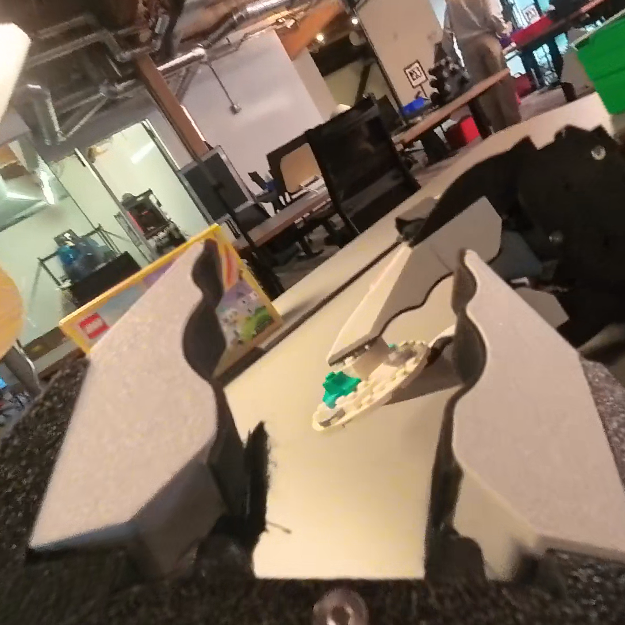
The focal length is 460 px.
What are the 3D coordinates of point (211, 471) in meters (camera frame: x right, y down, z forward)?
(-0.015, 0.024, 0.071)

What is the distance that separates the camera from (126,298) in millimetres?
487

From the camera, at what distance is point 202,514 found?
7.2cm

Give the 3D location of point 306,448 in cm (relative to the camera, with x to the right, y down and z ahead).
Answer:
(-0.3, 8.8, 30.4)

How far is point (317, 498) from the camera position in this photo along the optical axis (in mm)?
255

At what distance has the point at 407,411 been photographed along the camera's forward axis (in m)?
0.28

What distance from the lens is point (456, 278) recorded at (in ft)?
0.40

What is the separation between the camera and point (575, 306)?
20.3cm

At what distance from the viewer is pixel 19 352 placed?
0.65m

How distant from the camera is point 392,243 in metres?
0.61

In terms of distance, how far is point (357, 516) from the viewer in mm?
226
